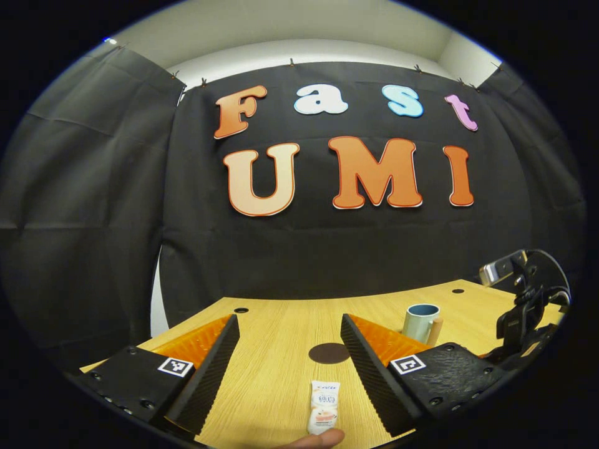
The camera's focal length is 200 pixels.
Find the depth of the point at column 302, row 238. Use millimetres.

351 mm

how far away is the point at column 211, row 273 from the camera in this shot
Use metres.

0.355 m

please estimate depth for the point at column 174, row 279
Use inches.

12.6 in

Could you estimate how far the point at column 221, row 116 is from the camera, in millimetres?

363 mm

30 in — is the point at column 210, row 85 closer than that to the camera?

yes

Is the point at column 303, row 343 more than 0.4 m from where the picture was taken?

no

